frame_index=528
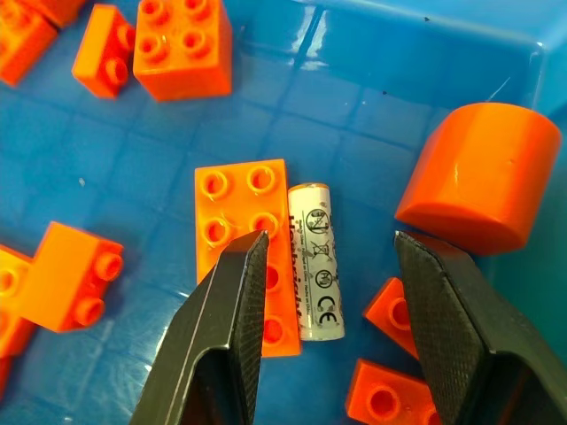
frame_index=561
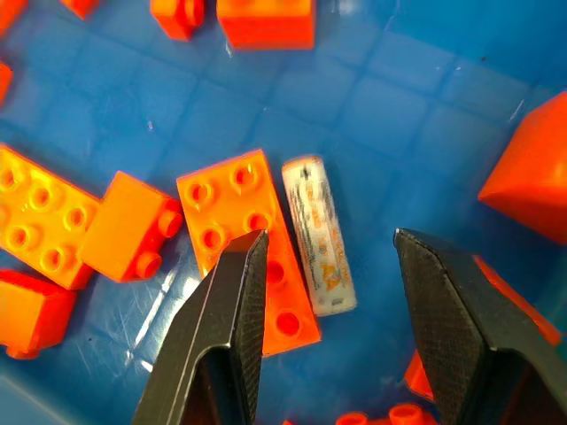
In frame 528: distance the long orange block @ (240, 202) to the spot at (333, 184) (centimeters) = 3.5
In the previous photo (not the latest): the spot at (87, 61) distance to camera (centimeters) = 13.4
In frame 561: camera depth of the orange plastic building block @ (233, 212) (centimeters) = 11.6
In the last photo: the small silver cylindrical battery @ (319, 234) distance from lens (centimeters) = 11.2
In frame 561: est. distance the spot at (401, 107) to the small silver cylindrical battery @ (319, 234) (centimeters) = 5.7
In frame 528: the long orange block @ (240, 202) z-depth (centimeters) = 12.0
